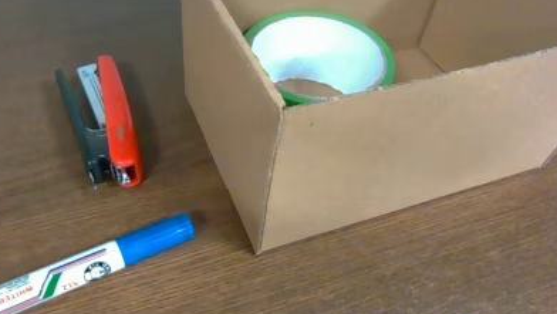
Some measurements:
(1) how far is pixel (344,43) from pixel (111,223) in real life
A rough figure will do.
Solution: about 17cm
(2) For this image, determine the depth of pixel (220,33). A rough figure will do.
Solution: about 21cm
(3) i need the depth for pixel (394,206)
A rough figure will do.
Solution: about 26cm
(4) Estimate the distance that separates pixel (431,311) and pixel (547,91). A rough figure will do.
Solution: about 12cm
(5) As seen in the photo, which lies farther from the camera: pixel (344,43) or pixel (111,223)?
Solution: pixel (344,43)
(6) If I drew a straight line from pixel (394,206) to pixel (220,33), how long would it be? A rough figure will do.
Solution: about 13cm
